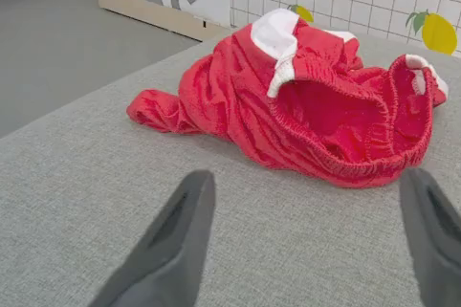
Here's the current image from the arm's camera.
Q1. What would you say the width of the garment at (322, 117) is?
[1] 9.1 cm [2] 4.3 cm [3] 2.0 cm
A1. [1]

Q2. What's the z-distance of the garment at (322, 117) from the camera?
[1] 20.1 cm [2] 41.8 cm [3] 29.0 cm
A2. [3]

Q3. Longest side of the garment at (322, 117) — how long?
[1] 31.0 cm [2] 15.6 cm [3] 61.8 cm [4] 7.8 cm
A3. [2]

